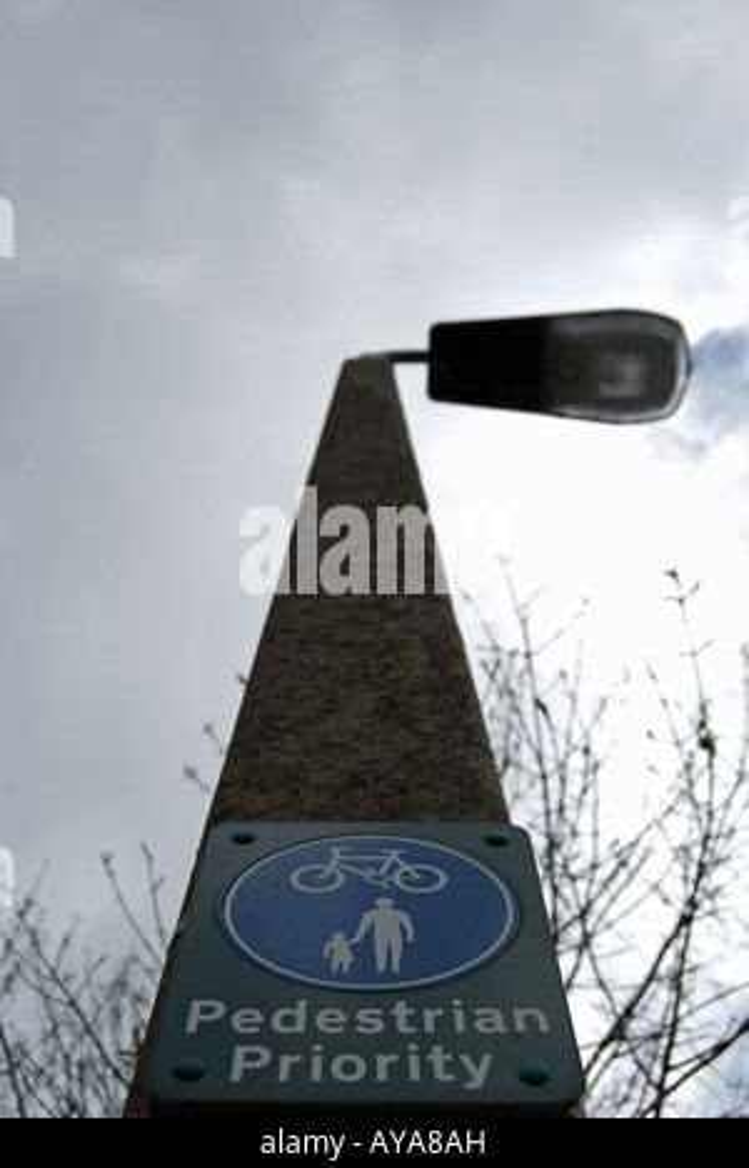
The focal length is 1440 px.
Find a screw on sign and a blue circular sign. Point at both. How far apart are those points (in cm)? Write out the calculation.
Screw on sign: at (365, 974), depth ≈ 72.6 cm
Blue circular sign: at (370, 912), depth ≈ 75.9 cm
Gap across the image ≈ 2.4 cm
Depth gap = 75.9 - 72.6 = 3.3 cm
Straight-line distance = sqrt(gap across the image^2 + depth gap^2) = sqrt(2.4^2 + 3.3^2) = 4.1 cm
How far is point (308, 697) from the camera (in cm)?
96.9
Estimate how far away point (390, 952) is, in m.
0.740
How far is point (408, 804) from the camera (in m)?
0.879
